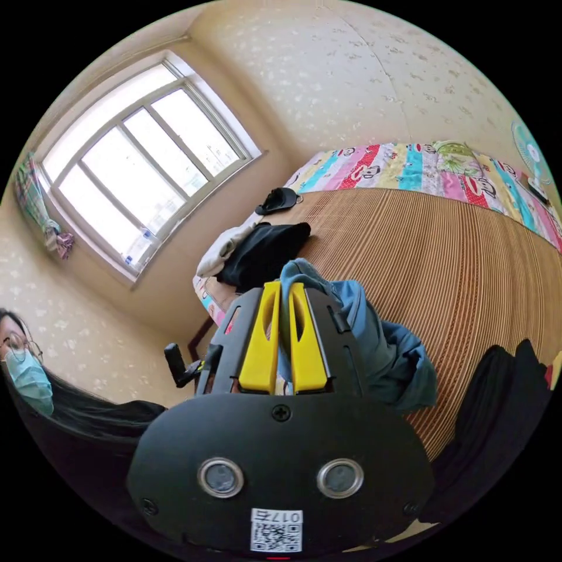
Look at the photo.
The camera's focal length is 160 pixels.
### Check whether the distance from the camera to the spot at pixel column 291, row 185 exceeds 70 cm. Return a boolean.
true

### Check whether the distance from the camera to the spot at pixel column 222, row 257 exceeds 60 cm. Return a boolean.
true

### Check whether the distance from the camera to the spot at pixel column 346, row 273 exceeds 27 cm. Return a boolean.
true

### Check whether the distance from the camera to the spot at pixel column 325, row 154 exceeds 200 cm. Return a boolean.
false

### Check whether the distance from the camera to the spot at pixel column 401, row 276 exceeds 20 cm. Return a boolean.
true

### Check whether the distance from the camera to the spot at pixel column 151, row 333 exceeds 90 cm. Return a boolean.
true

